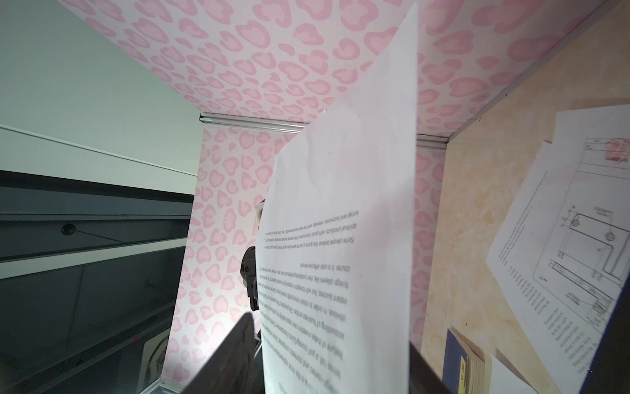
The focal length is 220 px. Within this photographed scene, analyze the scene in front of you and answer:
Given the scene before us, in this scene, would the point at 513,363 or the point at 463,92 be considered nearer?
the point at 513,363

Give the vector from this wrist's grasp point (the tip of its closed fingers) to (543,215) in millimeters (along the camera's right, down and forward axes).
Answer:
(309, -29, 199)

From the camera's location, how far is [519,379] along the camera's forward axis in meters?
0.292

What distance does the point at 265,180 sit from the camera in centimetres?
88.3

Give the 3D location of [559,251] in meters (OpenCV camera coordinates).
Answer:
(0.296, 0.060, 0.264)

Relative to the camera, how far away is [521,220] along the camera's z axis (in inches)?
13.08

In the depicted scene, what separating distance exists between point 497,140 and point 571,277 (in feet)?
0.871

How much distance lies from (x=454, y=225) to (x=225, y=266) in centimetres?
81.4

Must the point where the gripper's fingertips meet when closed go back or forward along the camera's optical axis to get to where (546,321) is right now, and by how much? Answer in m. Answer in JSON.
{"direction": "forward", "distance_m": 0.172}

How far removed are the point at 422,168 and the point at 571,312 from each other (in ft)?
1.915

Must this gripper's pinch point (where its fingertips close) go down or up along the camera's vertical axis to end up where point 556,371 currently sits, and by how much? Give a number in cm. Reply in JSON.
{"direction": "down", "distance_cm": 13.1}

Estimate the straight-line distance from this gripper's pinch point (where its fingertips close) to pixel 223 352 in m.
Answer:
0.037

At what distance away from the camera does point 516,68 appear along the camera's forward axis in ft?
1.296

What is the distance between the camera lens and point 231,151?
0.920 metres

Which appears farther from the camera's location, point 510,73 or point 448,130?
point 448,130

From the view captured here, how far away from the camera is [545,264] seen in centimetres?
27.8

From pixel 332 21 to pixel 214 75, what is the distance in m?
0.417

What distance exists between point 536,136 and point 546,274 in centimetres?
18.6

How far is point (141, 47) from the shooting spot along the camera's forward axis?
0.577 m

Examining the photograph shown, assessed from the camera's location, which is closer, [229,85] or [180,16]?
[180,16]

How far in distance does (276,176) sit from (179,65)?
26.33 inches

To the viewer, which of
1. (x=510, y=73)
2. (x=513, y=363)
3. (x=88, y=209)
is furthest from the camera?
(x=88, y=209)

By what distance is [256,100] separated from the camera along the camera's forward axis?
738 mm

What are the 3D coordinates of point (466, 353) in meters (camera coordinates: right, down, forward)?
(0.274, 0.259, 0.391)

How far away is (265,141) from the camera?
88.9cm

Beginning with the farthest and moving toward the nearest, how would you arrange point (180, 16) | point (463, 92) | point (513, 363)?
1. point (463, 92)
2. point (180, 16)
3. point (513, 363)

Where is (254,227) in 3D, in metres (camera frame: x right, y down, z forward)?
(-0.233, 0.110, 0.881)
